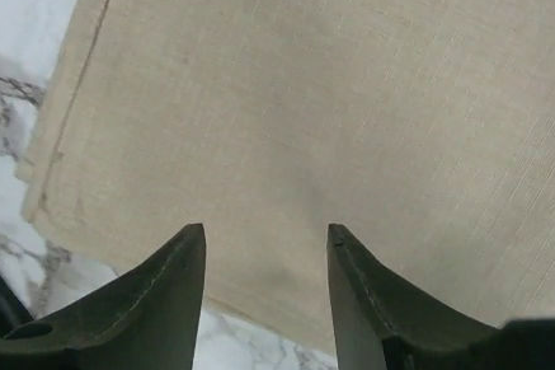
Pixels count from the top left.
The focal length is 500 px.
Input: Under 20 centimetres from my fingertips to the cloth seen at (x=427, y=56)?
Output: yes
